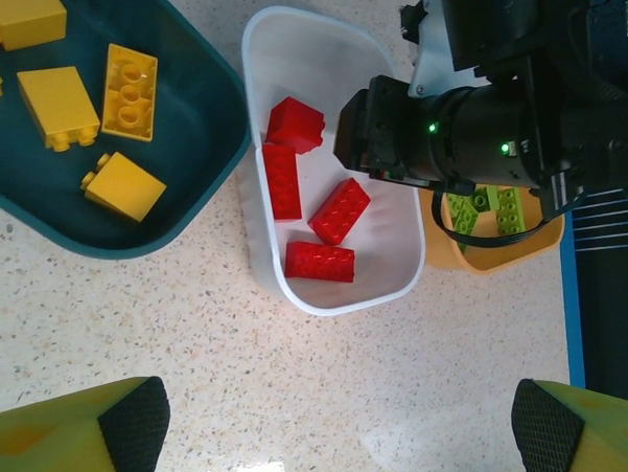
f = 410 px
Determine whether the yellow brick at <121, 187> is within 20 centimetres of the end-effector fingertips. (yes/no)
no
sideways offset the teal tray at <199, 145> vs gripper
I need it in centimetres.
Estimate: 11.7 centimetres left.
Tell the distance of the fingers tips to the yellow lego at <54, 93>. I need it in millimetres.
It measures 271 millimetres.
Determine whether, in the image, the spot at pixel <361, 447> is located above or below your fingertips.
In the image, the spot at pixel <361, 447> is below the fingertips.
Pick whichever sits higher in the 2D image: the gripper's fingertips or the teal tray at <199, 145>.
In the 2D image, the teal tray at <199, 145> appears higher than the gripper's fingertips.
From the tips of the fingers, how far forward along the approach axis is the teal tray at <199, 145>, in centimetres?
Approx. 26.4 centimetres.
